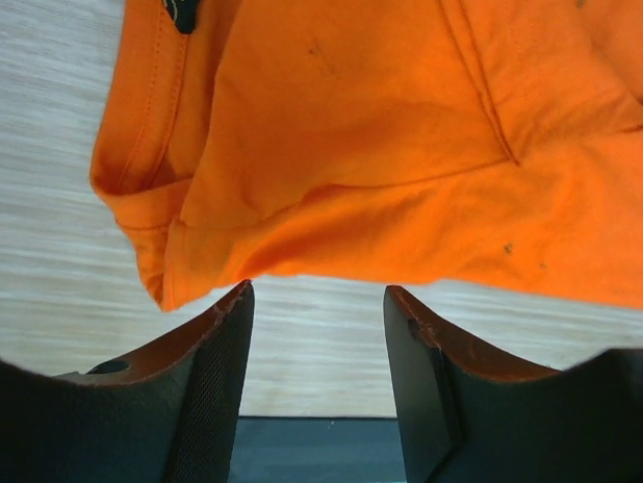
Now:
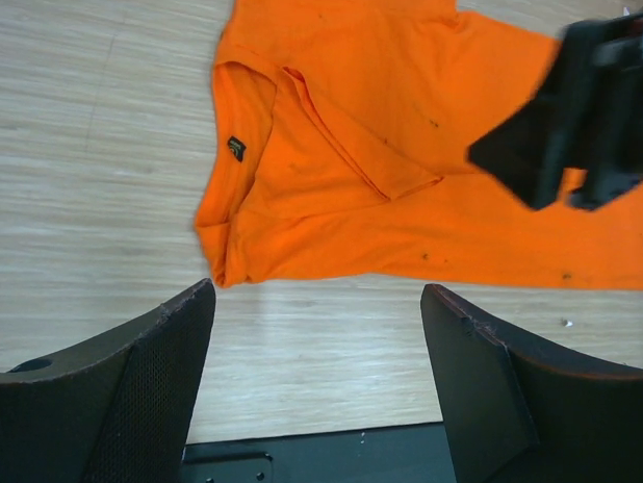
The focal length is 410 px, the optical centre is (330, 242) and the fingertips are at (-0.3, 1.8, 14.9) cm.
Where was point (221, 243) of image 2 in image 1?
[154, 226]
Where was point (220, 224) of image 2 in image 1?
[145, 190]
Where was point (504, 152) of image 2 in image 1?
out of view
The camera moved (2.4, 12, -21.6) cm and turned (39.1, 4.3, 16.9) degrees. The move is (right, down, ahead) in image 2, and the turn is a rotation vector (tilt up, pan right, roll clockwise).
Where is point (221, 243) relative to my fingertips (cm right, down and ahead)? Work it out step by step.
Match in image 1: (154, 226)
Lens distortion: small
With the camera's turn undone = (154, 226) rotated by (-39.1, -4.3, -16.9) degrees = (108, 640)
Parallax in y = 640 − 243 = 397 px
Pixels from centre = 640 − 242 = 398 px
Depth = (focal length × move down − pixels from centre × move ahead) / parallax = (410 × 12 − 398 × (-21.6)) / 397 = (4920 − (-8596.8)) / 397 = 13516.8 / 397 = 34.0 cm
Right of the camera = (x − centre x) × depth / focal length = (221 − 330) × 34.0 / 410 = -9.0 cm
Down from the camera = (y − centre y) × depth / focal length = (243 − 242) × 34.0 / 410 = 0.1 cm
From the fingertips = (right, down, depth) − fingertips = (-9.0, 0.1, 34.0) − (-0.3, 1.8, 14.9) = (-8.7, -1.7, 19.1) cm
Between the fingers? no
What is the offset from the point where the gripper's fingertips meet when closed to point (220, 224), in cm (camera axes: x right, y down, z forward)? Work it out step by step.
Match in image 1: (145, 190)
Lens distortion: small
With the camera's turn undone = (145, 190) rotated by (-39.1, -4.3, -16.9) degrees = (98, 583)
Parallax in y = 583 − 224 = 359 px
Pixels from centre = 583 − 242 = 341 px
Depth = (focal length × move down − pixels from centre × move ahead) / parallax = (410 × 12 − 341 × (-21.6)) / 359 = (4920 − (-7365.6)) / 359 = 12285.6 / 359 = 34.2 cm
Right of the camera = (x − centre x) × depth / focal length = (220 − 330) × 34.2 / 410 = -9.2 cm
Down from the camera = (y − centre y) × depth / focal length = (224 − 242) × 34.2 / 410 = -1.5 cm
From the fingertips = (right, down, depth) − fingertips = (-9.2, -1.5, 34.2) − (-0.3, 1.8, 14.9) = (-8.9, -3.3, 19.3) cm
Between the fingers? no
